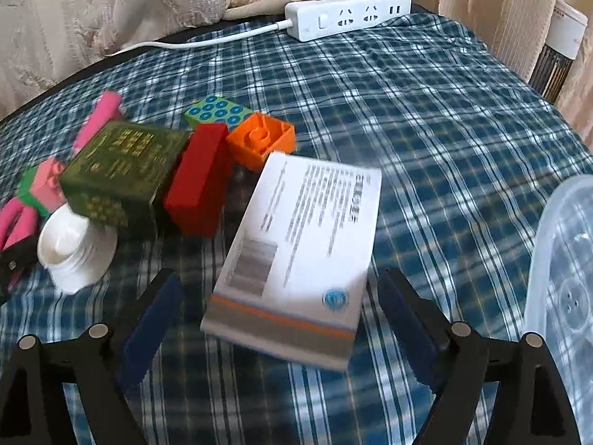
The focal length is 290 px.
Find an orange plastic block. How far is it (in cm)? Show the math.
Position in the image: (260, 136)
Endpoints: (233, 156), (288, 123)
Span in the image = √((288 − 233)² + (156 − 123)²) = 64 px
Actual span ≈ 4.0 cm
Depth = focal length × actual span / span in the image = 290 × 4.0 / 64 = 18.1 cm
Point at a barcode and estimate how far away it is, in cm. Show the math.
Position in the image: (255, 261)
Endpoints: (243, 292), (261, 241)
Span in the image = √((261 − 243)² + (292 − 241)²) = 54 px
Actual span ≈ 2.5 cm
Depth = focal length × actual span / span in the image = 290 × 2.5 / 54 = 13.4 cm
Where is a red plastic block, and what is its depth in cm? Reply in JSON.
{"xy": [196, 196], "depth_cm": 13.7}
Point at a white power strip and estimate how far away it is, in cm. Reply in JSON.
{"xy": [314, 19], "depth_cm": 28.0}
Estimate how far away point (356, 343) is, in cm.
11.5
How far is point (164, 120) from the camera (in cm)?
23.1
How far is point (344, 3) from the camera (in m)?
0.277
